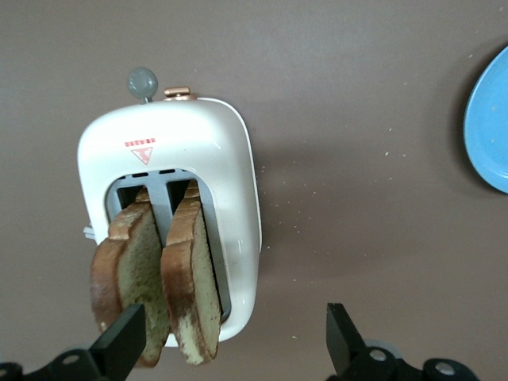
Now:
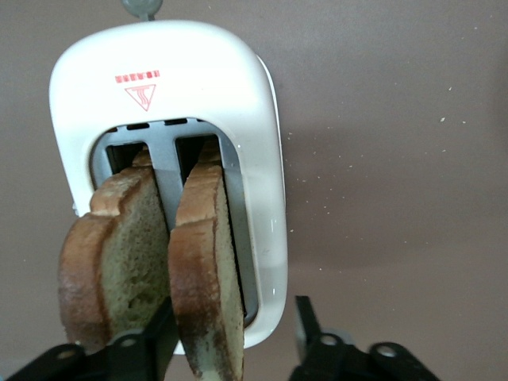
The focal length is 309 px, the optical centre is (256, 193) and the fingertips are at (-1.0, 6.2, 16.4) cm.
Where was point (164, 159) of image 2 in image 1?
[159, 197]
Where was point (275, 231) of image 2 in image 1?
[242, 248]
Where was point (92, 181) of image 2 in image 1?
[107, 214]
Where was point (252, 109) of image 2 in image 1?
[221, 162]
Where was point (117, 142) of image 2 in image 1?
[125, 185]
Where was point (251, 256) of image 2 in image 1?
[224, 267]
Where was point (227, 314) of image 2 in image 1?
[202, 306]
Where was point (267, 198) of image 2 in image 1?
[234, 225]
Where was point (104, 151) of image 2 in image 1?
[115, 192]
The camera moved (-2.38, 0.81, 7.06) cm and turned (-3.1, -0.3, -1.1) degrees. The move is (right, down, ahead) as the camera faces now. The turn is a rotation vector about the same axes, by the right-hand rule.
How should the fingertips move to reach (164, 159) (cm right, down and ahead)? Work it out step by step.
Same point in image 1: (159, 197)
Lens distortion: small
Without the rotation = (159, 197) rotated by (3.1, 0.3, 1.1) degrees = (161, 178)
Shift in y = 178 - 159 = 19 px
Pixels from centre = 178 - 193 = -15 px
Depth = (focal length × move down - pixels from centre × move ahead) / shift = (309 × 0.81 - (-15) × 7.06) / 19 = (250.29 - (-105.9)) / 19 = 356.19 / 19 = 18.7 cm
Right of the camera = (x - centre x) × depth / focal length = (164 - 256) × 18.7 / 309 = -5.6 cm
Down from the camera = (y - centre y) × depth / focal length = (159 - 193) × 18.7 / 309 = -2.1 cm
Offset = (right, down, depth) - fingertips = (-5.6, -2.1, 18.7) - (-1.0, 6.2, 16.4) = (-4.6, -8.3, 2.3) cm
Between the fingers? no
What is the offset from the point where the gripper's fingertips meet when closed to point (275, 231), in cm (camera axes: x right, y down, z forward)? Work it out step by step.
Same point in image 1: (242, 248)
Lens distortion: small
Without the rotation = (242, 248) rotated by (3.1, 0.3, 1.1) degrees = (243, 231)
Shift in x = 243 - 275 = -32 px
Pixels from centre = 243 - 256 = -13 px
Depth = (focal length × move right - pixels from centre × move ahead) / shift = (309 × (-2.38) - (-13) × 7.06) / (-32) = (-735.42 - (-91.78)) / (-32) = -643.64 / (-32) = 20.1 cm
Right of the camera = (x - centre x) × depth / focal length = (275 - 256) × 20.1 / 309 = 1.2 cm
Down from the camera = (y - centre y) × depth / focal length = (231 - 193) × 20.1 / 309 = 2.5 cm
Offset = (right, down, depth) - fingertips = (1.2, 2.5, 20.1) - (-1.0, 6.2, 16.4) = (2.2, -3.7, 3.7) cm
Between the fingers? no
